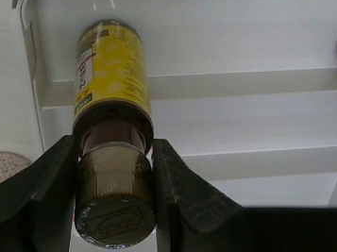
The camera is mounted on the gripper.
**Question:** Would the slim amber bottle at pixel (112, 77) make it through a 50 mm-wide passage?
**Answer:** yes

